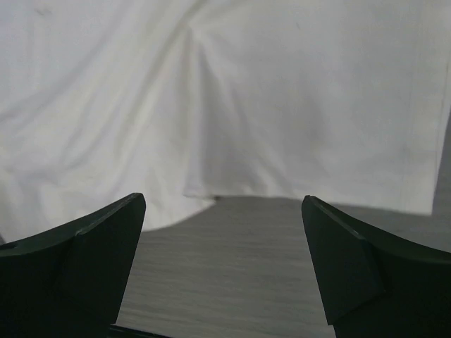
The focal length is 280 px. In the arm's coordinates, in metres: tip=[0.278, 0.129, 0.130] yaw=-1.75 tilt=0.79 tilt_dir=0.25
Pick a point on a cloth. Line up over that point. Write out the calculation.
Cloth: pixel (185, 102)
Spot straight below the gripper: (271, 169)
Gap right in the image ~ -0.085 m
Gap up in the image ~ 0.061 m
Image right, in the arm's axes = (cos(yaw), sin(yaw)) = (cos(-1.75), sin(-1.75)) = (-0.178, -0.984)
Image up, in the arm's axes = (-sin(yaw), cos(yaw)) = (0.984, -0.178)
Move = gap right * image right + gap up * image up = -0.085 * (-0.178, -0.984) + 0.061 * (0.984, -0.178) = (0.075, 0.073) m
New position = tip + move = (0.278, 0.129) + (0.075, 0.073) = (0.353, 0.202) m
Length of the move = sqrt(0.075**2 + 0.073**2) = 0.105 m
Lined up before moving (within 0.02 m)? 0.105 >= 0.02, so no
